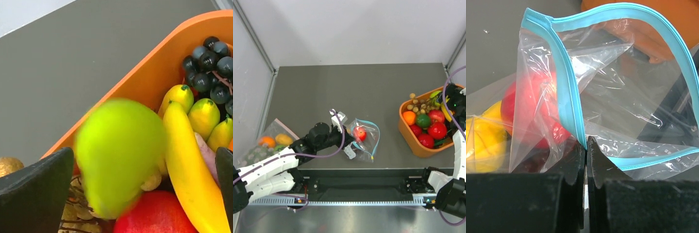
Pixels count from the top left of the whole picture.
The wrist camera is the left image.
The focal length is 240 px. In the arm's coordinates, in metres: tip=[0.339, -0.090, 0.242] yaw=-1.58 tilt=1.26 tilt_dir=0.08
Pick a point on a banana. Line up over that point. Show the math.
Banana: pixel (191, 179)
Where the gripper would land: (167, 171)
Error right in the image ~ 0.021 m
Error up in the image ~ -0.009 m
Image right, in the arm's axes = (cos(yaw), sin(yaw)) = (cos(-1.58), sin(-1.58)) = (-0.009, -1.000)
Image up, in the arm's axes = (-sin(yaw), cos(yaw)) = (1.000, -0.009)
Move = error right * image right + error up * image up = 0.021 * (-0.009, -1.000) + (-0.009) * (1.000, -0.009) = (-0.009, -0.021) m
New position = tip + move = (0.339, -0.090) + (-0.009, -0.021) = (0.330, -0.111) m
Length of the move = sqrt((-0.009)**2 + (-0.021)**2) = 0.023 m
Lined up to begin with (within 0.02 m)? 0.023 >= 0.02, so no
